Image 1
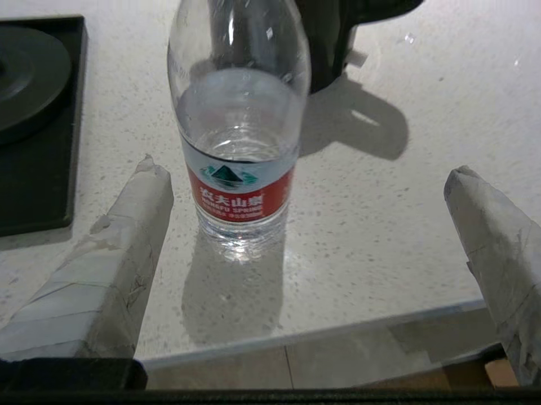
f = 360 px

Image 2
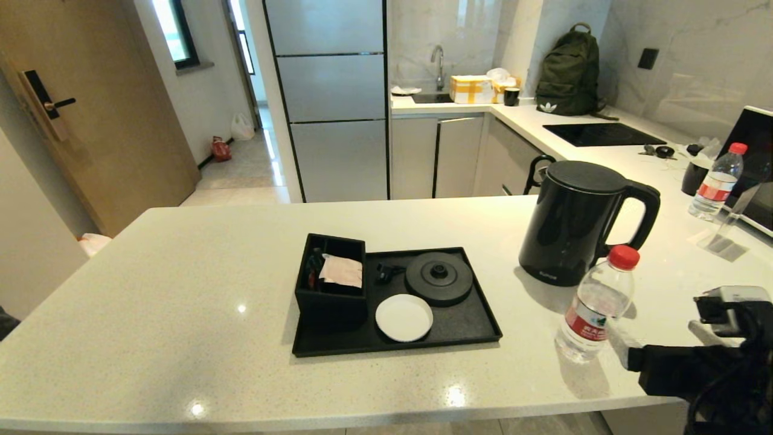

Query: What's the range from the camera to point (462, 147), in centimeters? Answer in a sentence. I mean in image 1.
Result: That's 32.2 centimetres.
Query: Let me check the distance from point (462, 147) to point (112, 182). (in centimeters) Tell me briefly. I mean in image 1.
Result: Estimated: 29.9 centimetres.
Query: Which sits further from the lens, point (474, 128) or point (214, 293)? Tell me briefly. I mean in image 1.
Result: Probably point (474, 128).
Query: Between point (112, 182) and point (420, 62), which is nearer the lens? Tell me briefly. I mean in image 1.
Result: Looks like point (112, 182).
